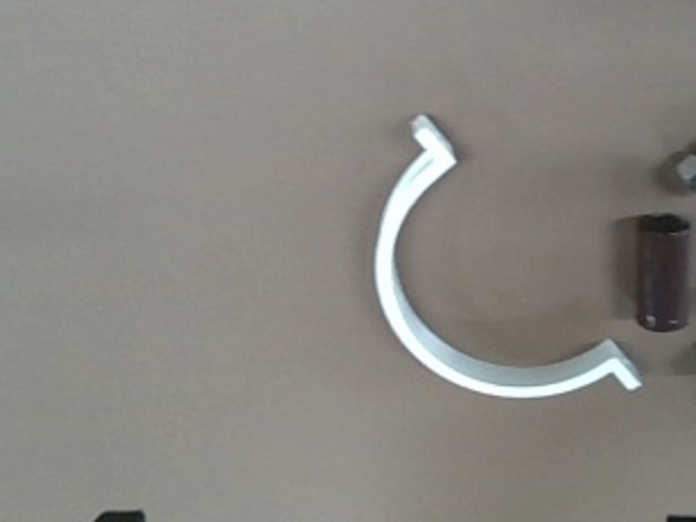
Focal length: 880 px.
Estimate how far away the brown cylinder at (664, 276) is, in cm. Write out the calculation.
Actual size ≈ 6.6 cm
Opposite edges: (664, 213), (664, 331)
Size in the image = 331 - 213 = 118 px
Depth = focal length × actual size / size in the image = 880 × 6.6 / 118 = 49.2 cm
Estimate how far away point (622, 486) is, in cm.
56.4
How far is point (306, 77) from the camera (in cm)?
46.6
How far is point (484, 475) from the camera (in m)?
0.561
